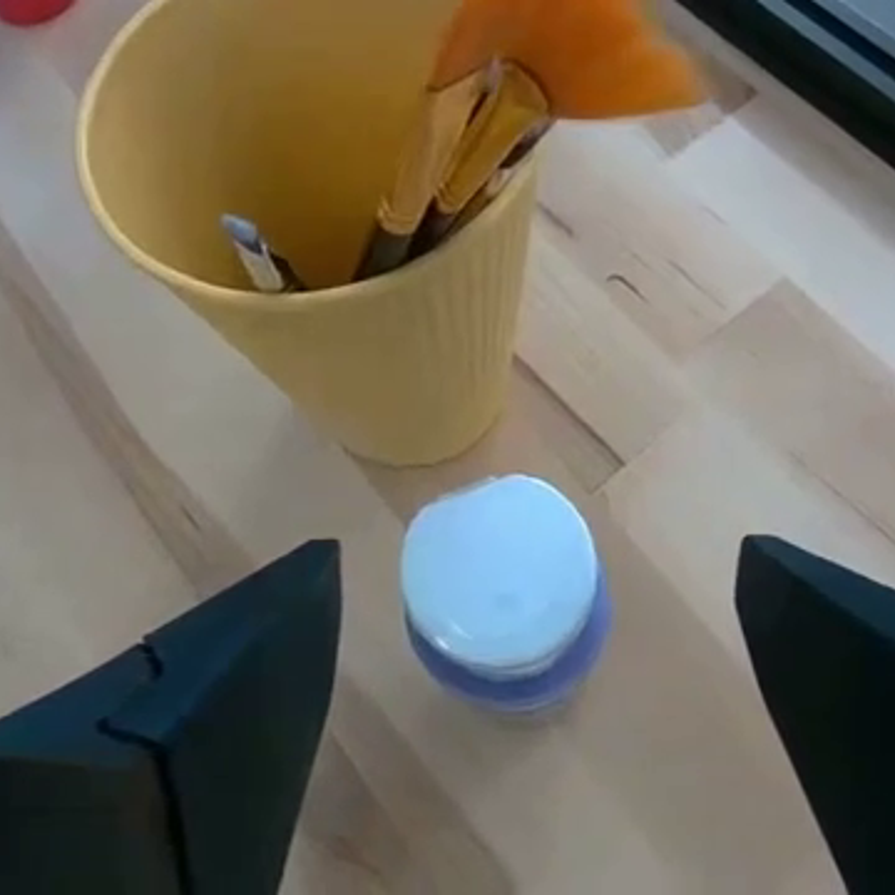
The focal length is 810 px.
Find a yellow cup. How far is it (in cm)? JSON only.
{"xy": [252, 98], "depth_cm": 16.7}
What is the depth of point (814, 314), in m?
0.230
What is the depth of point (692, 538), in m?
0.208
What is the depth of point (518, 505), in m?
0.112
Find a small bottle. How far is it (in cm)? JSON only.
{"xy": [500, 570], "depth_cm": 10.9}
